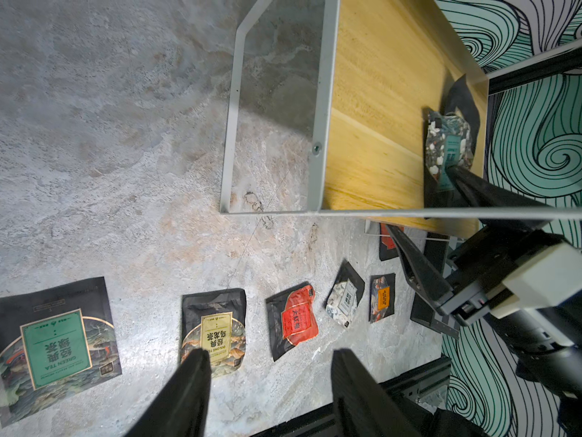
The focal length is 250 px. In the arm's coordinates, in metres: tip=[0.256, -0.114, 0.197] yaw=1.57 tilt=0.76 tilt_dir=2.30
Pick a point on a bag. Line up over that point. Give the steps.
Bag: pixel (214, 311)
Where the gripper would land: (165, 276)
Offset right in the picture: about 0.052 m
Offset up in the picture: about -0.043 m
Picture right, in the arm's axes = (cos(yaw), sin(yaw)) = (cos(1.57), sin(1.57)) = (0.001, 1.000)
Picture up, in the arm's axes = (-sin(yaw), cos(yaw)) = (-1.000, 0.001)
Move = offset right * picture right + offset up * picture up = 0.052 * (0.001, 1.000) + (-0.043) * (-1.000, 0.001) = (0.043, 0.052) m
Goal = tip + move = (0.256, -0.114) + (0.043, 0.052) = (0.299, -0.062) m
Length of the move = sqrt(0.043^2 + 0.052^2) = 0.067 m
Lined up before moving (within 0.02 m)? 0.067 >= 0.02, so no
